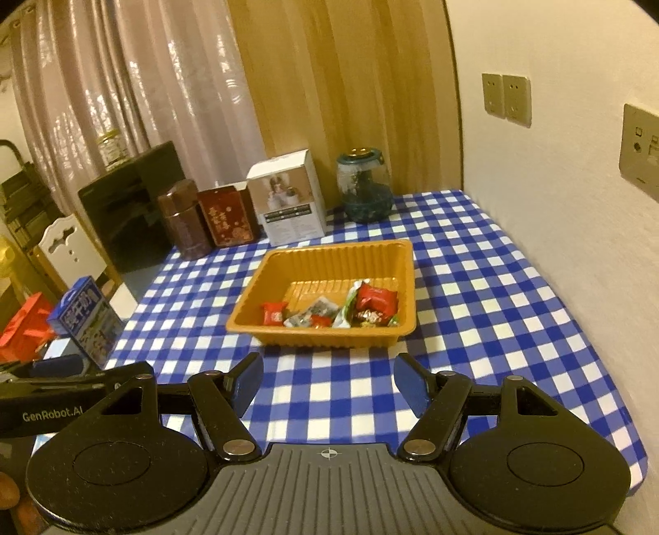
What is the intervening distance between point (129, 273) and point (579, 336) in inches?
51.62

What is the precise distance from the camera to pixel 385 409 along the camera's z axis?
0.352 m

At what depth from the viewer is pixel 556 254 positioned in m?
0.407

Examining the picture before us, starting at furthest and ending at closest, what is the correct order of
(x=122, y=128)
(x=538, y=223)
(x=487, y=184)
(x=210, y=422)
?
(x=122, y=128)
(x=487, y=184)
(x=538, y=223)
(x=210, y=422)

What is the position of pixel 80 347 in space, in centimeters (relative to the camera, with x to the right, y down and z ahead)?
(-81.0, 20.5, 74.9)

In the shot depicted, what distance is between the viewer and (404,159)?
0.727 metres

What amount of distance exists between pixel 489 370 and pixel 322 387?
0.224 m

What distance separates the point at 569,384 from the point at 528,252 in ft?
0.952

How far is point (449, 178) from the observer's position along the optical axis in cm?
75.8

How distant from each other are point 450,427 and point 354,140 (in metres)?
0.741

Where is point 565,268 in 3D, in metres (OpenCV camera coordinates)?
(0.378, -0.026, 0.386)

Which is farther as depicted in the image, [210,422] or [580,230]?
[580,230]

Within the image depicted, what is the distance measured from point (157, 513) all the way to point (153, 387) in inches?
1.90

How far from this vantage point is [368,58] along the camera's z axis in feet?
1.852

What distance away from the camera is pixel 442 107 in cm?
63.5

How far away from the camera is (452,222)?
0.646 m

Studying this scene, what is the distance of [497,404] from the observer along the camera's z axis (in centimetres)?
7.9

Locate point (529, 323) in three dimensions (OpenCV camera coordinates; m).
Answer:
(0.302, 0.058, 0.393)

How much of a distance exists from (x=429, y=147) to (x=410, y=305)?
51.0cm

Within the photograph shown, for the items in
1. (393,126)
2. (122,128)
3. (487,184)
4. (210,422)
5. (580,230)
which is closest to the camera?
(210,422)

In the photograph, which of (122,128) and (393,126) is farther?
(122,128)

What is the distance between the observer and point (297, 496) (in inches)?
1.74

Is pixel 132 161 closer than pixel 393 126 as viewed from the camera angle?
No
